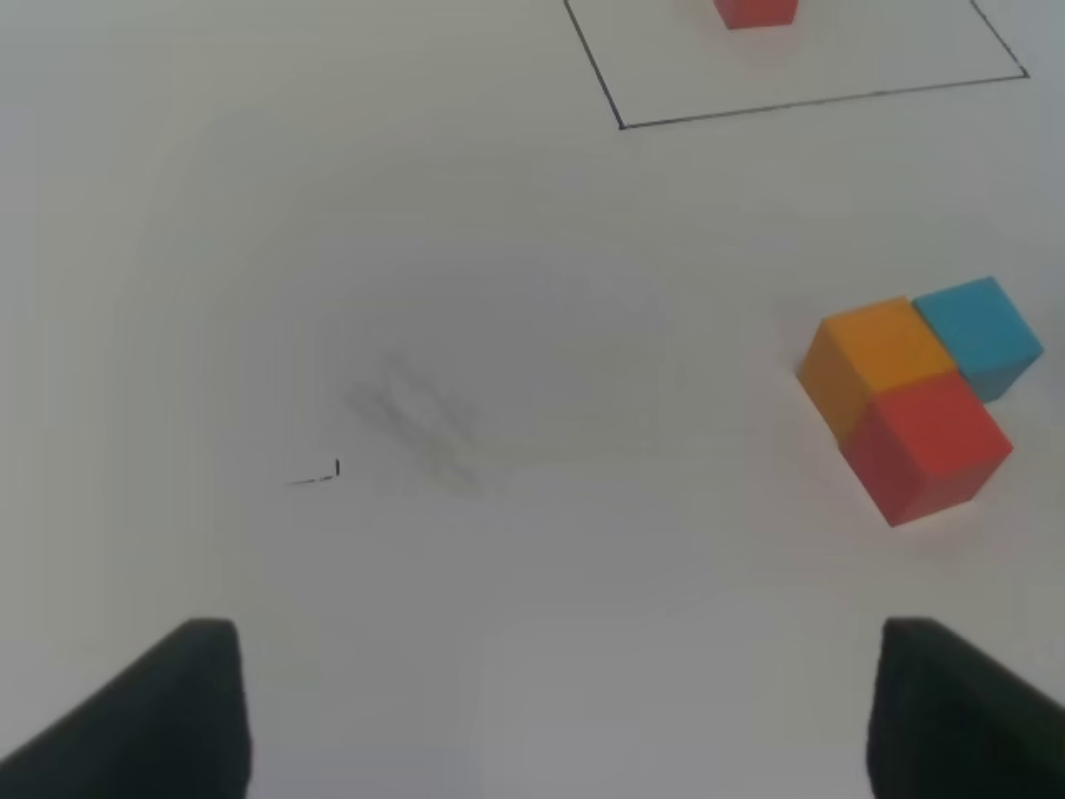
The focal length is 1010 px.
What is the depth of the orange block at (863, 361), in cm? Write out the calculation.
Physical size ≈ 5.1 cm
Opposite edges: (811, 396), (922, 323)
Size in pixels = √((922 − 811)² + (396 − 323)²) = 133 px
Depth = focal length × physical size ÷ size in pixels = 1010 × 5.1 ÷ 133 = 38.7 cm
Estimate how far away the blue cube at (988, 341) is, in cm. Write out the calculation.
Physical size ≈ 4.3 cm
Opposite edges: (952, 288), (1014, 378)
Size in pixels = √((1014 − 952)² + (378 − 288)²) = 109 px
Depth = focal length × physical size ÷ size in pixels = 1010 × 4.3 ÷ 109 = 39.8 cm
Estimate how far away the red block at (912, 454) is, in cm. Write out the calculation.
Physical size ≈ 5.1 cm
Opposite edges: (865, 486), (982, 408)
Size in pixels = √((982 − 865)² + (486 − 408)²) = 141 px
Depth = focal length × physical size ÷ size in pixels = 1010 × 5.1 ÷ 141 = 36.5 cm
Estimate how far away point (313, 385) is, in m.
0.41
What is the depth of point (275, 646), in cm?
34.9
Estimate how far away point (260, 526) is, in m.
0.37
